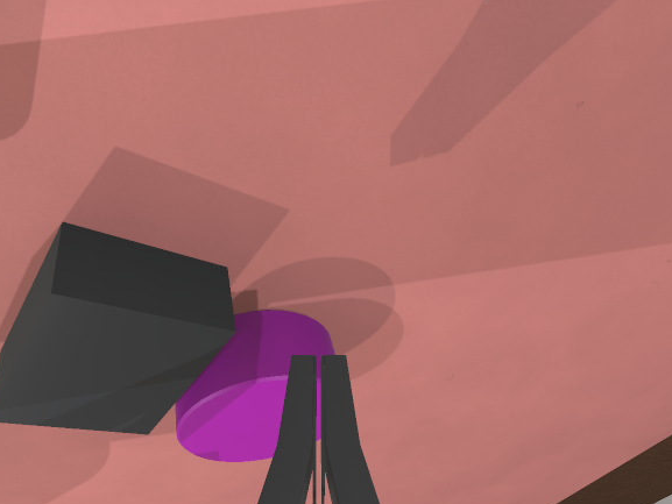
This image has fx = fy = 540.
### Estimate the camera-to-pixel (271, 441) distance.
17.9 cm

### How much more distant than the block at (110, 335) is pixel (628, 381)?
15.6 cm

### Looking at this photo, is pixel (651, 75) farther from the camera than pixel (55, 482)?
no

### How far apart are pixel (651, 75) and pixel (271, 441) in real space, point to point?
15.2 cm

